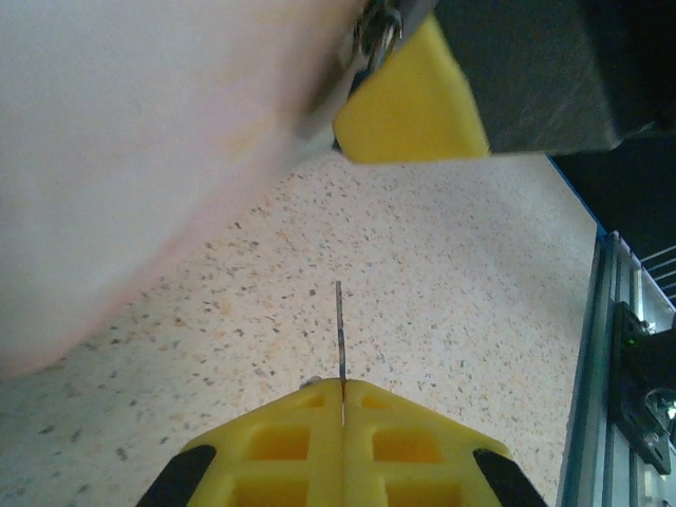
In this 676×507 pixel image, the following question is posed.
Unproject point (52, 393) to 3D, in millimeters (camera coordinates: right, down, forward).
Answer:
(-86, 42, 122)

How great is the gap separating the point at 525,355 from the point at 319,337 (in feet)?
0.611

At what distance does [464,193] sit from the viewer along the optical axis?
0.369 m

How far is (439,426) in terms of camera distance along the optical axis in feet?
0.231

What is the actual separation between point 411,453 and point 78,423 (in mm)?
104

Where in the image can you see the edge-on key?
(339, 329)

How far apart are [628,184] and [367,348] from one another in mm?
606

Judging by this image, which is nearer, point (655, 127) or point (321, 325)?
point (655, 127)

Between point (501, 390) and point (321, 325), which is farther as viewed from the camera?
point (501, 390)

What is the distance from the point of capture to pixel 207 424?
0.147m

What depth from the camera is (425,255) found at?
28.3 cm

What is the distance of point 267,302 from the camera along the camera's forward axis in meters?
0.185

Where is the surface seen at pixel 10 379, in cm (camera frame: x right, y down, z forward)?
(-9.5, 3.7, 11.7)

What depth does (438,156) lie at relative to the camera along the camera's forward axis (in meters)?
0.107

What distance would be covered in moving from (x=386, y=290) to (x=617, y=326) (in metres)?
0.339

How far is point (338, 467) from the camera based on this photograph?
0.197ft

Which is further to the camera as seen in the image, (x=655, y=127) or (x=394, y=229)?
(x=394, y=229)

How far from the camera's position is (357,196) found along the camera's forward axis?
0.266m
